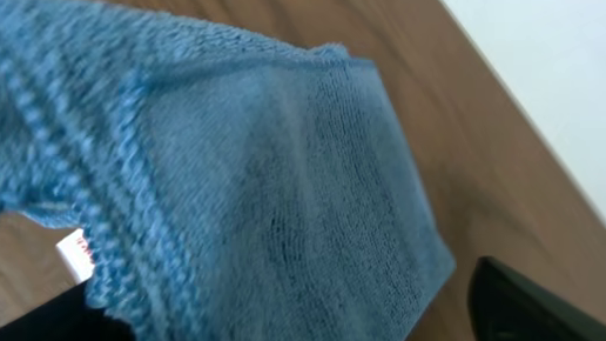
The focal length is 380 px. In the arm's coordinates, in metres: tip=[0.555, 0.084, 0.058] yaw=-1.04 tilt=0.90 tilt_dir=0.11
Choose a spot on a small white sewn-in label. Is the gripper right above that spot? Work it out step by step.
Small white sewn-in label: pixel (73, 247)
Spot straight below the gripper: (230, 275)
Offset right in the image: about -0.055 m
Offset up in the image: about 0.008 m
Image right, in the arm's axes = (cos(yaw), sin(yaw)) = (cos(-1.04), sin(-1.04)) = (0.506, -0.862)
Image up, in the arm's axes = (-sin(yaw), cos(yaw)) = (0.862, 0.506)
Move = offset right * image right + offset up * image up = -0.055 * (0.506, -0.862) + 0.008 * (0.862, 0.506) = (-0.021, 0.051) m
New position = tip + move = (0.555, 0.084) + (-0.021, 0.051) = (0.534, 0.135) m
Distance to move = sqrt((-0.021)^2 + 0.051^2) = 0.055 m
Lined up (within 0.02 m)? 0.055 >= 0.02, so no
